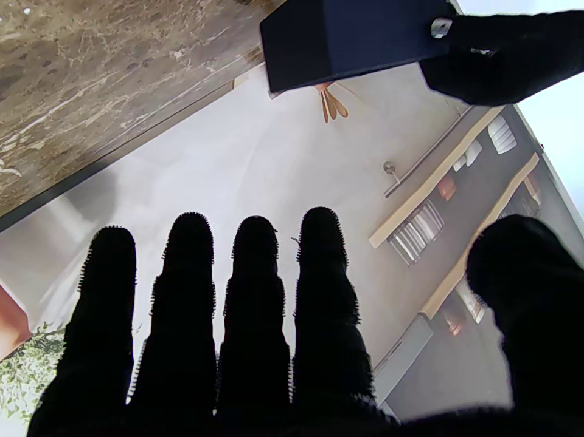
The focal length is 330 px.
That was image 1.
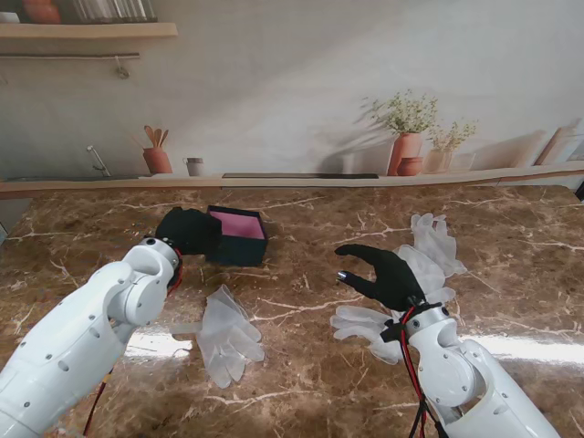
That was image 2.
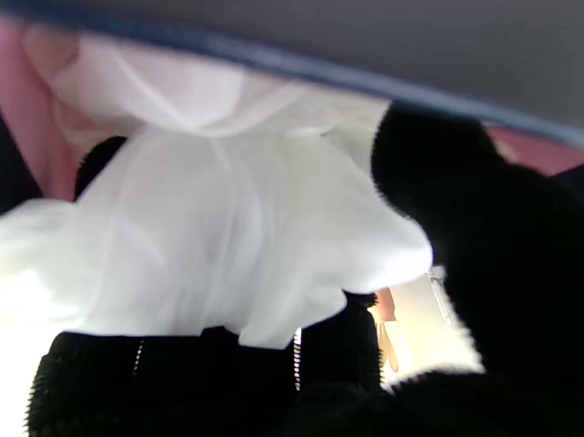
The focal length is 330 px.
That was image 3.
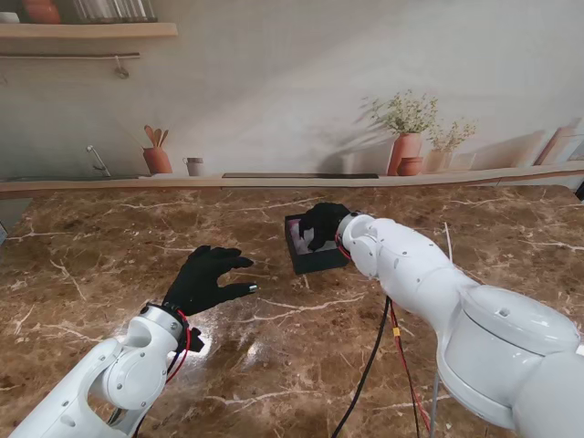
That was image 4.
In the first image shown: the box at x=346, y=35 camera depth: 27.5 centimeters
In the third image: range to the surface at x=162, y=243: 8.0 centimeters
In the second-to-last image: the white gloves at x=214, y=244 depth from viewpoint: 8.6 centimeters
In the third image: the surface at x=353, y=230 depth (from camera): 9.5 centimeters
